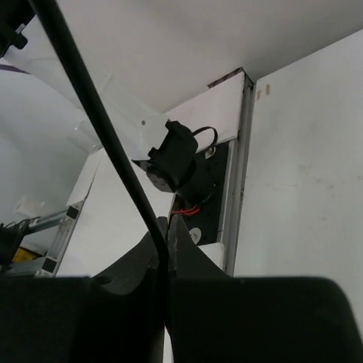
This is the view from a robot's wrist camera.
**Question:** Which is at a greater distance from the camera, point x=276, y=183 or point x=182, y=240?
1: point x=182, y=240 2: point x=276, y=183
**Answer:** 2: point x=276, y=183

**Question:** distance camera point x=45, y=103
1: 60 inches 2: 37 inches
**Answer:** 2: 37 inches

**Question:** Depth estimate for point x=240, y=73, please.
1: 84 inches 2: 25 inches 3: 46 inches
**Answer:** 2: 25 inches

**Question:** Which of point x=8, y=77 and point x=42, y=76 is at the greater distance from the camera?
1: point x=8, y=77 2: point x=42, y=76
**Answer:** 1: point x=8, y=77

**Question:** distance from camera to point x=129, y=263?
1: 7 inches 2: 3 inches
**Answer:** 2: 3 inches

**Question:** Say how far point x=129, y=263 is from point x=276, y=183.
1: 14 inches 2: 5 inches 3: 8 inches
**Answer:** 1: 14 inches

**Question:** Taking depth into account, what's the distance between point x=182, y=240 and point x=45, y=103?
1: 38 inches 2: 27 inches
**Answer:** 1: 38 inches

